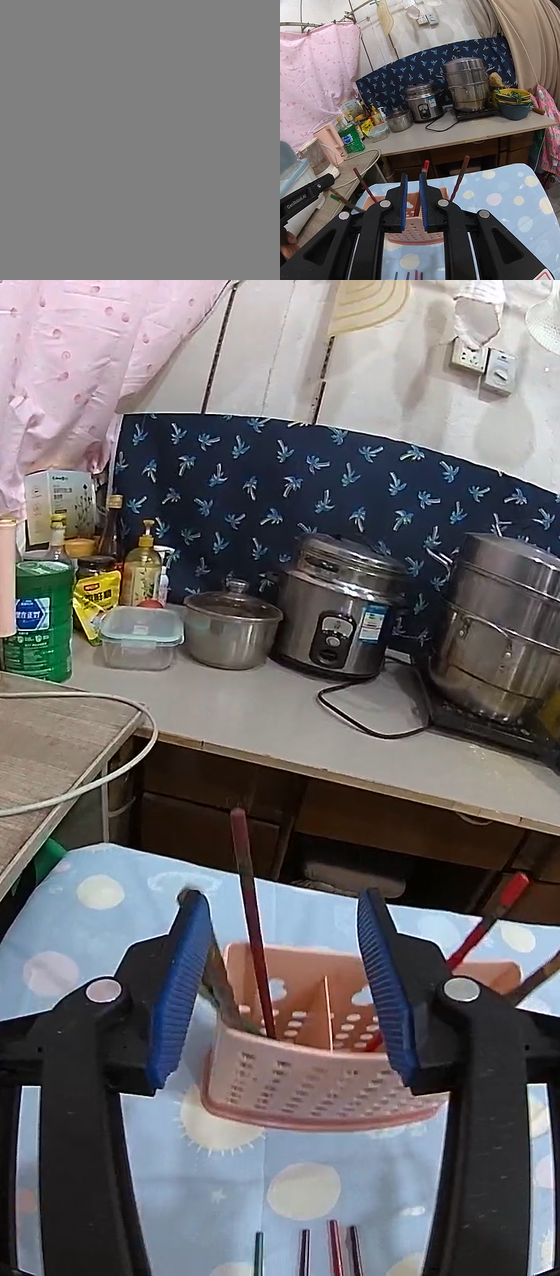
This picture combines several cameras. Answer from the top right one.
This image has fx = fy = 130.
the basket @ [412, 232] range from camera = 0.236m
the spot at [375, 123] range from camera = 1.068m
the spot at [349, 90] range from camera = 1.047m
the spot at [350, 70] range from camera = 0.993m
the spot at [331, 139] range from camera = 0.635m
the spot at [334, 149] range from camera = 0.652m
